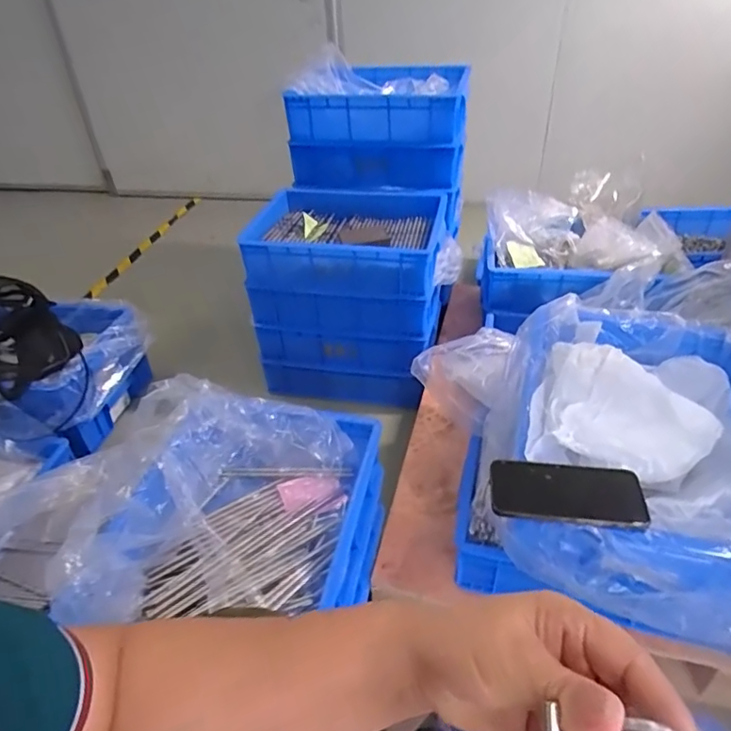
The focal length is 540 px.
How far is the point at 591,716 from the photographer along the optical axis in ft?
0.730

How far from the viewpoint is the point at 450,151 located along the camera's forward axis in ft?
3.833

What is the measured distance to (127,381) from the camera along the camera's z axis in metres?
1.270

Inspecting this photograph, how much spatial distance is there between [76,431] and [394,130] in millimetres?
954

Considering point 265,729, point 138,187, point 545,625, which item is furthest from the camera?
point 138,187

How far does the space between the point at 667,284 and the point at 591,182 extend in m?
0.346

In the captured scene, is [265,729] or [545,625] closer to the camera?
[545,625]

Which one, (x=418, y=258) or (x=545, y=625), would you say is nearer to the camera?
(x=545, y=625)

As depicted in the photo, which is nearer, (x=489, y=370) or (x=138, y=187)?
(x=489, y=370)

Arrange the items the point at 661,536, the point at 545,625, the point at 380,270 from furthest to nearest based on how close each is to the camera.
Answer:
1. the point at 380,270
2. the point at 661,536
3. the point at 545,625

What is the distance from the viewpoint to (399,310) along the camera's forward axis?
43.37 inches

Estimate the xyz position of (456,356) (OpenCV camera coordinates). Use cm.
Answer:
(17.0, -1.7, 100.2)

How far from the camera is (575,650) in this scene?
0.260m

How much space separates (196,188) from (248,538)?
228.6 cm

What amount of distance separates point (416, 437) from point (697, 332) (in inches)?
20.54

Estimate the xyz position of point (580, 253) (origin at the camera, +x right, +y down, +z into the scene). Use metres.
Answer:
(0.467, -0.243, 1.161)

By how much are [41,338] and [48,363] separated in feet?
0.281

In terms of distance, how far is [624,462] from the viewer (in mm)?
640

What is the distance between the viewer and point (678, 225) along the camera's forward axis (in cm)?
158.6

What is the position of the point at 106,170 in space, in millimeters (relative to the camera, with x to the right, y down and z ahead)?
(-1203, -911, 2477)

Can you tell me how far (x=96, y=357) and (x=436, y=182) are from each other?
86.2 cm

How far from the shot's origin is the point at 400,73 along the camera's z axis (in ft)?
4.300

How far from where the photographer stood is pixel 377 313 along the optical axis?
1.119m
